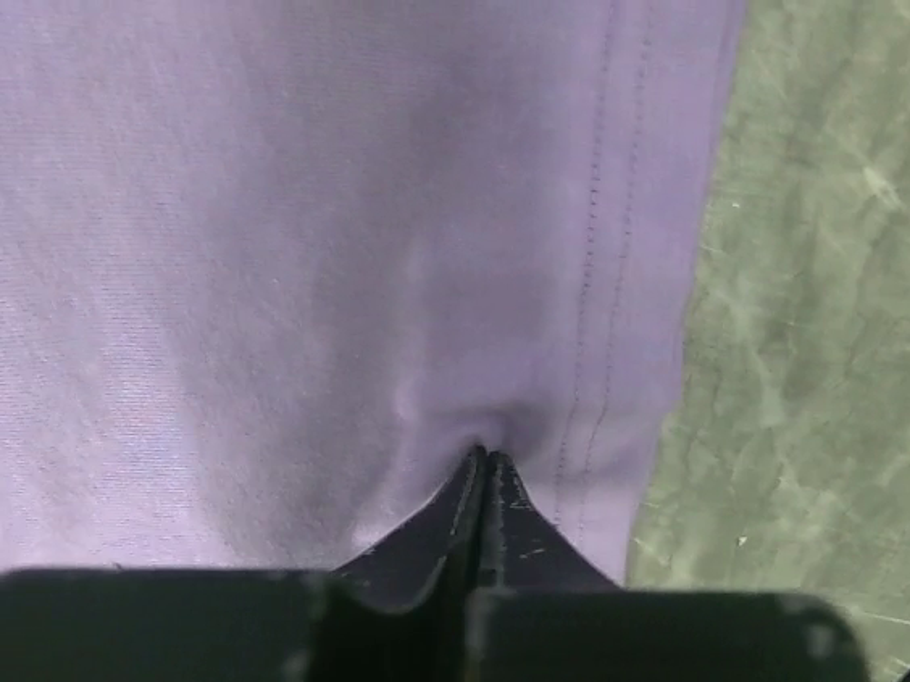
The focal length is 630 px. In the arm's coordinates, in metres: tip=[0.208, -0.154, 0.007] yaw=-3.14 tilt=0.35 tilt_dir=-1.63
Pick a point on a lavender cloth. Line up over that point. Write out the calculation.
Lavender cloth: pixel (328, 245)
Spot straight below the gripper: (488, 465)
Error right in the picture ~ -0.030 m
Error up in the picture ~ 0.054 m
Picture right, in the arm's axes = (cos(yaw), sin(yaw)) = (cos(-3.14), sin(-3.14)) = (-1.000, -0.002)
Picture up, in the arm's axes = (-sin(yaw), cos(yaw)) = (0.002, -1.000)
Move = error right * picture right + error up * picture up = -0.030 * (-1.000, -0.002) + 0.054 * (0.002, -1.000) = (0.030, -0.054) m
New position = tip + move = (0.208, -0.154) + (0.030, -0.054) = (0.238, -0.208) m
Length of the move = sqrt(0.030**2 + (-0.054)**2) = 0.062 m
Already lined up (within 0.02 m)? 0.062 >= 0.02, so no
